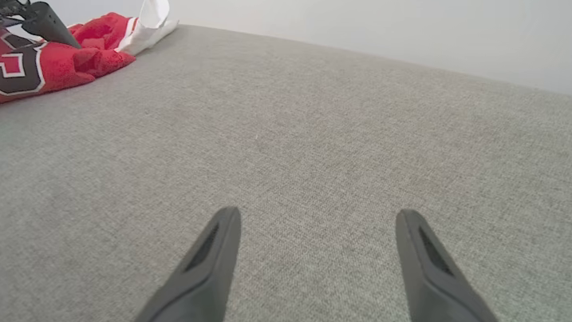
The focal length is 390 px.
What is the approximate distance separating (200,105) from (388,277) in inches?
7.24

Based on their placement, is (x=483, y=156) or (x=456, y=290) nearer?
(x=456, y=290)

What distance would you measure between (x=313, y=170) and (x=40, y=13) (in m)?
0.30

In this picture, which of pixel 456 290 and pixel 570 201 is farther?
pixel 570 201

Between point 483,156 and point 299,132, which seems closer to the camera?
point 483,156

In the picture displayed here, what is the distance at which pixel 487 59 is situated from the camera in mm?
469

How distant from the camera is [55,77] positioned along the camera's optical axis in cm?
34.2

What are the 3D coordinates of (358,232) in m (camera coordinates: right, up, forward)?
(0.031, -0.031, 0.168)

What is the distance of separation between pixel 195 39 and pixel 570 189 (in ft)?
1.19

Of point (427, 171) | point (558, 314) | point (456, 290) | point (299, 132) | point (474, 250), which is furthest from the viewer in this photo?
point (299, 132)

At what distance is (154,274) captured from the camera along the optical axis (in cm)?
16.8

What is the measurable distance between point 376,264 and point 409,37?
0.44 m

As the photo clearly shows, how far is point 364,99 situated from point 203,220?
0.445 ft

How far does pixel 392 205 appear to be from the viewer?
0.579 ft

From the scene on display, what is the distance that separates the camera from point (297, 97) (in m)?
0.27

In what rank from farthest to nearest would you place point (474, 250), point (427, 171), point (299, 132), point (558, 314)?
point (299, 132)
point (427, 171)
point (474, 250)
point (558, 314)

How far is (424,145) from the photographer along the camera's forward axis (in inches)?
8.24

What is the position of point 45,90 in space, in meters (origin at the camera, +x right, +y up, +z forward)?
(-0.206, 0.060, 0.343)

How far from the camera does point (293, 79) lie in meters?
0.30

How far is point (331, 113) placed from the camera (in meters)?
0.25

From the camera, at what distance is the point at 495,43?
17.81 inches

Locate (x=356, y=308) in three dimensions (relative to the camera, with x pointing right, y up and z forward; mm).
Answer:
(25, -53, 142)

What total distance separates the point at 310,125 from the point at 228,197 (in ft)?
0.24
